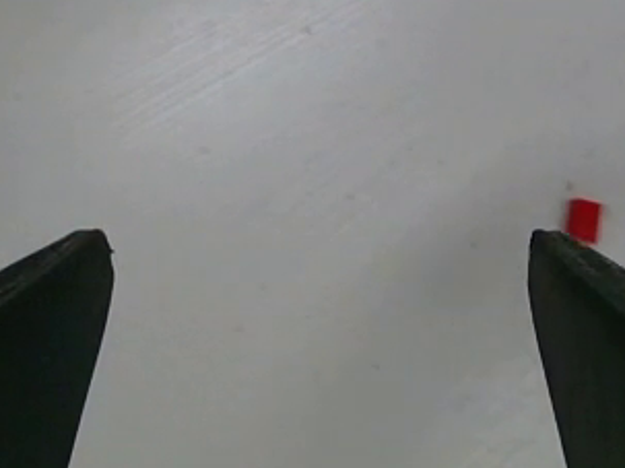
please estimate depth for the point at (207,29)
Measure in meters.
Around 0.421 m.
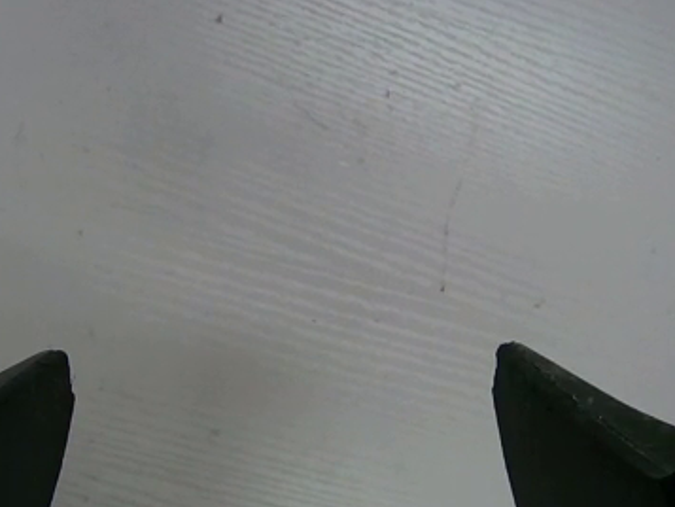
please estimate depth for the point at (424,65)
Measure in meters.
Around 0.266 m.
